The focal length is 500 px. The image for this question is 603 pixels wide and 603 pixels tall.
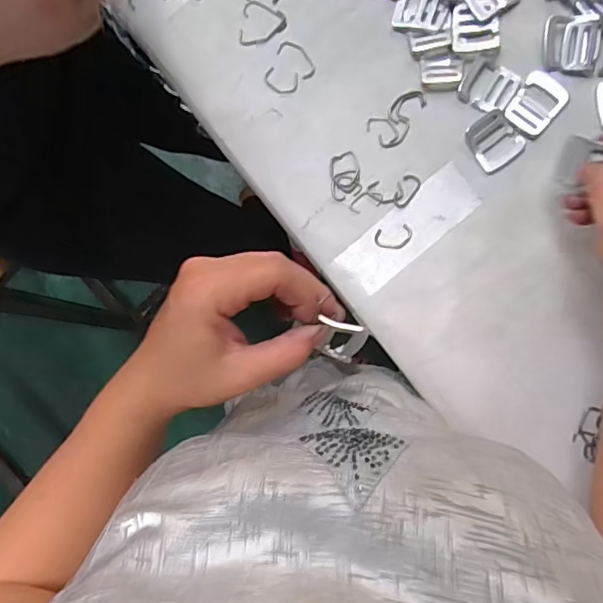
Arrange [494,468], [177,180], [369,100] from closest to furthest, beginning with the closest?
[494,468]
[369,100]
[177,180]

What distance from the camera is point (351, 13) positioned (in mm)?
466

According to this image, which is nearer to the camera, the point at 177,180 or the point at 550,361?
the point at 550,361

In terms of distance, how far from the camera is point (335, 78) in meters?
0.464

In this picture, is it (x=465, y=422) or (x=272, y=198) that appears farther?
(x=272, y=198)

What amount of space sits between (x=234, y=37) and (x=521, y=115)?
25.9cm

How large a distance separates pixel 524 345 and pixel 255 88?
0.329 m

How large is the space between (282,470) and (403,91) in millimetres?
363

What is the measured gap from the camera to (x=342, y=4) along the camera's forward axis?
467 millimetres

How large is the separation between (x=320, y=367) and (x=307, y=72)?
0.264 meters

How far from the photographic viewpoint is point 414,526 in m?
0.195

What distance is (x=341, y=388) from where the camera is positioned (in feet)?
1.310

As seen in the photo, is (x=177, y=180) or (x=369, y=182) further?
(x=177, y=180)

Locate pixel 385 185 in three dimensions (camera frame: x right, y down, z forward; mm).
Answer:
(74, -98, 449)

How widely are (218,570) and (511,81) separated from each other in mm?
434

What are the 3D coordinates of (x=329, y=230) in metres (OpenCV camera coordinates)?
(0.025, -0.060, 0.455)

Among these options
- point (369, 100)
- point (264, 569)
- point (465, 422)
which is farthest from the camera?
point (369, 100)

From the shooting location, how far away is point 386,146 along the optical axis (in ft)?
1.489

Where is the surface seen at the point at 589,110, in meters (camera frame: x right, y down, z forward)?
(0.238, -0.154, 0.429)

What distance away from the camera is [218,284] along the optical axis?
0.248 m

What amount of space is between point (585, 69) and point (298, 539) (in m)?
0.437

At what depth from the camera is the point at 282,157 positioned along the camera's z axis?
46.5 cm

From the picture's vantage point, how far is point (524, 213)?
0.430 metres
